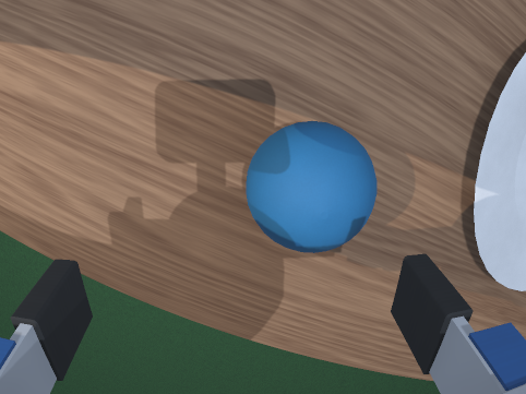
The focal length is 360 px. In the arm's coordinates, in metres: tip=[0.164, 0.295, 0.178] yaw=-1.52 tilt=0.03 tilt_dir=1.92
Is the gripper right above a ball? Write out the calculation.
Ball: at (311, 187)
Where the gripper would land: (244, 172)
Error right in the image ~ 0.028 m
Error up in the image ~ 0.015 m, ignoring height (the point only appears below the landing spot because of the viewpoint)
Image right, in the arm's axes = (cos(yaw), sin(yaw)) = (cos(-1.52), sin(-1.52)) = (0.051, -0.999)
Image up, in the arm's axes = (-sin(yaw), cos(yaw)) = (0.999, 0.051)
Move = error right * image right + error up * image up = 0.028 * (0.051, -0.999) + 0.015 * (0.999, 0.051) = (0.016, -0.027) m
New position = tip + move = (0.164, 0.295) + (0.016, -0.027) = (0.180, 0.268) m
Distance to move = sqrt(0.016**2 + (-0.027)**2) = 0.031 m
Lined up (within 0.02 m)? 0.031 >= 0.02, so no
